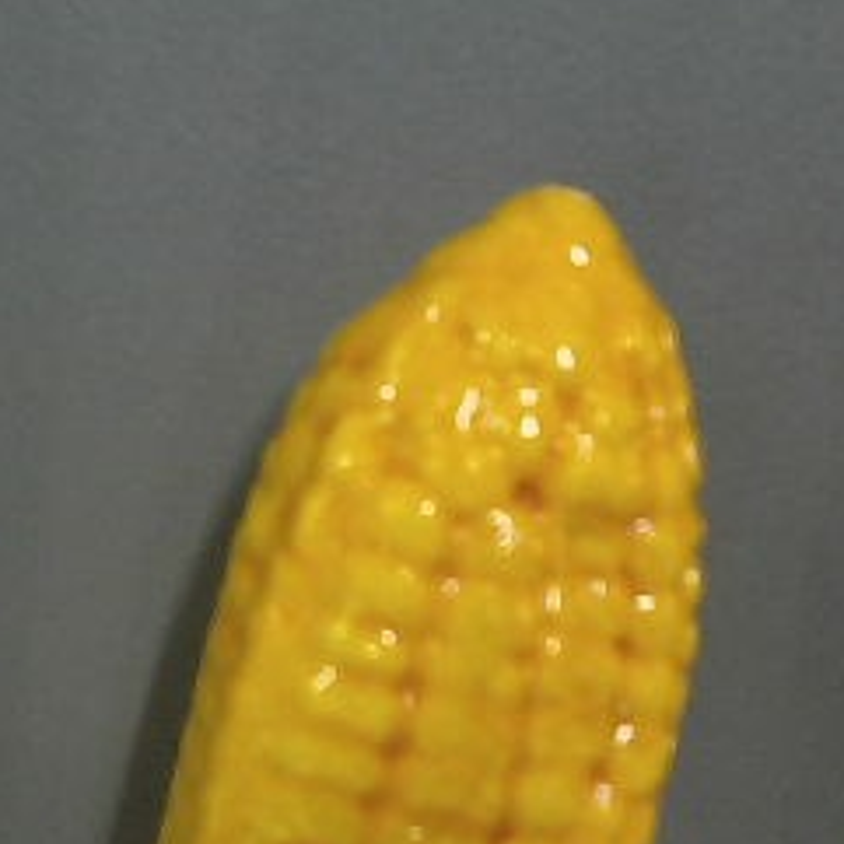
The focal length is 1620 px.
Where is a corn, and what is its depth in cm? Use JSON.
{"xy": [443, 674], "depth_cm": 11.8}
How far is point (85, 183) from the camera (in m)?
0.15
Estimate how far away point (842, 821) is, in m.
0.16
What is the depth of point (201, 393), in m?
0.15
